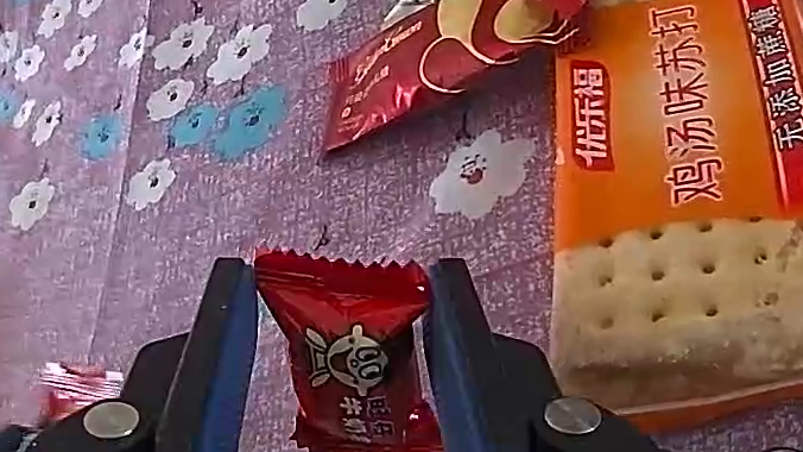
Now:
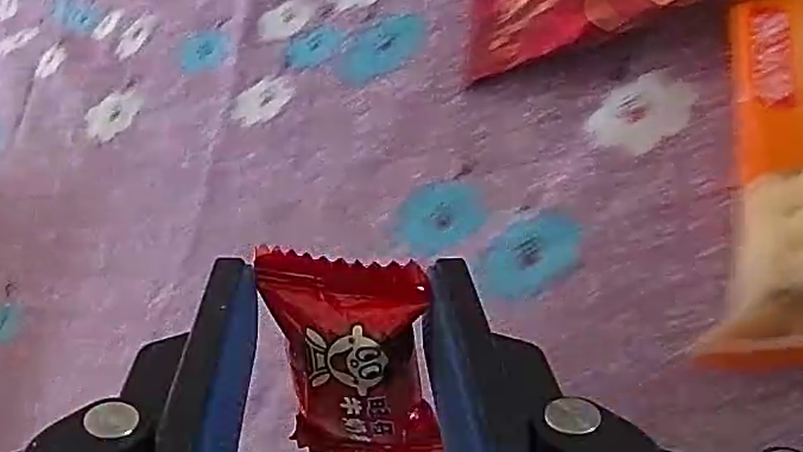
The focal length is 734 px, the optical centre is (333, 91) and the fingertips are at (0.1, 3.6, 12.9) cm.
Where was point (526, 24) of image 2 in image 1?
[368, 93]
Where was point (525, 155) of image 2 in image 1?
[375, 223]
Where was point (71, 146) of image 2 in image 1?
out of view
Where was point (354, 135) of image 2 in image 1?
[229, 212]
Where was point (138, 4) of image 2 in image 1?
[49, 89]
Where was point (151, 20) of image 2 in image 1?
[59, 106]
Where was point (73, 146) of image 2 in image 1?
[0, 237]
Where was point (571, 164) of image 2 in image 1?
[416, 231]
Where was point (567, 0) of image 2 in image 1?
[404, 65]
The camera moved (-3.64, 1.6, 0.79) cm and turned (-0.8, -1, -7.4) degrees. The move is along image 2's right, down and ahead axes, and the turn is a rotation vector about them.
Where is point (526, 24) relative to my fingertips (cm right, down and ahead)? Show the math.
Same point in image 1: (368, 93)
Lens distortion: small
With the camera's turn undone = (368, 93) rotated by (0.8, 1, 7.4) degrees = (381, 88)
Shift in x = 381 − 526 = -145 px
Pixels from centre = 381 − 333 = 48 px
Depth = (focal length × move right − pixels from centre × move ahead) ÷ shift = (734 × (-3.64) − 48 × 0.79) ÷ (-145) = (-2671.76 − 37.92) ÷ (-145) = -2709.68 ÷ (-145) = 18.7 cm
Right of the camera ≈ 5.1 cm
Down from the camera ≈ -1.8 cm
From the fingertips = (right, down, depth) − fingertips = (5.1, -1.8, 18.7) − (0.1, 3.6, 12.9) = (5.0, -5.4, 5.8) cm
Would closing now pinch that exact spot? no
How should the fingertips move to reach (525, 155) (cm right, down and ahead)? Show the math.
Same point in image 1: (375, 223)
Lens distortion: small
With the camera's turn undone = (375, 223) rotated by (0.8, 1, 7.4) degrees = (371, 218)
Shift in x = 371 − 525 = -154 px
Pixels from centre = 371 − 333 = 38 px
Depth = (focal length × move right − pixels from centre × move ahead) ÷ shift = (734 × (-3.64) − 38 × 0.79) ÷ (-154) = (-2671.76 − 30.02) ÷ (-154) = -2701.78 ÷ (-154) = 17.5 cm
Right of the camera = (x − centre x) × depth ÷ focal length = (525 − 333) × 17.5 ÷ 734 = 4.6 cm
Down from the camera = (y − centre y) × depth ÷ focal length = (155 − 91) × 17.5 ÷ 734 = 1.5 cm
From the fingertips = (right, down, depth) − fingertips = (4.6, 1.5, 17.5) − (0.1, 3.6, 12.9) = (4.5, -2.1, 4.6) cm
Would closing now pinch that exact spot? no
